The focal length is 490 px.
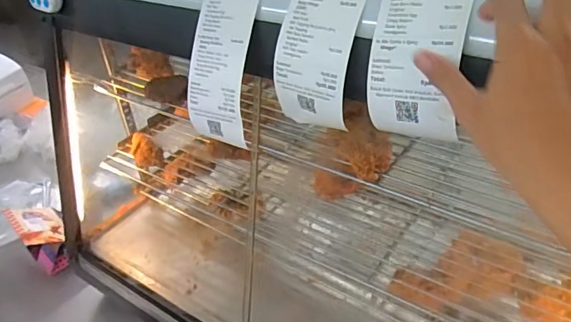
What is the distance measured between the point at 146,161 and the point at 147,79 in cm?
14.2

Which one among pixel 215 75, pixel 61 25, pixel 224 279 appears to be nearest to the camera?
pixel 215 75

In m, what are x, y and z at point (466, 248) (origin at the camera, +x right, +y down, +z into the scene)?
(0.265, 0.128, 0.724)

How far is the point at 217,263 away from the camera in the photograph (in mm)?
884

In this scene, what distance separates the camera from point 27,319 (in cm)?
105.7

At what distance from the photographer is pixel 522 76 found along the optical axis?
29.8 centimetres

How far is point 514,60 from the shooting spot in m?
0.303

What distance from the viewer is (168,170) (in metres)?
0.963

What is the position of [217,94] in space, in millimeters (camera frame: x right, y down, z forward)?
(-75, -74, 545)

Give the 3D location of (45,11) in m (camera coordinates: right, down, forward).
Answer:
(-0.356, -0.222, 0.727)

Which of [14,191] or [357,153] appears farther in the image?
[14,191]

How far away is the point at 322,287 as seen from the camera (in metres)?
0.800

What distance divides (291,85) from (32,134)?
1.310m

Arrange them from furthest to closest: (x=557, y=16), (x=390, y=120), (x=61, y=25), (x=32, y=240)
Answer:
(x=32, y=240) → (x=61, y=25) → (x=390, y=120) → (x=557, y=16)

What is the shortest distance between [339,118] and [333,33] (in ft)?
0.265

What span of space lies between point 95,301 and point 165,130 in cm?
39.7

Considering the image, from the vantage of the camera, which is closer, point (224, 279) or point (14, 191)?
point (224, 279)

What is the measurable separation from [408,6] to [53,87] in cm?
63.5

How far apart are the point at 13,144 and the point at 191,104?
1289 mm

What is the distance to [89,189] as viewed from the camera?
1.284 meters

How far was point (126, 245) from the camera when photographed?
3.135ft

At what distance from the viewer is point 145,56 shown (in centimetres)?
81.7

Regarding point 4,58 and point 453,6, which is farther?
point 4,58
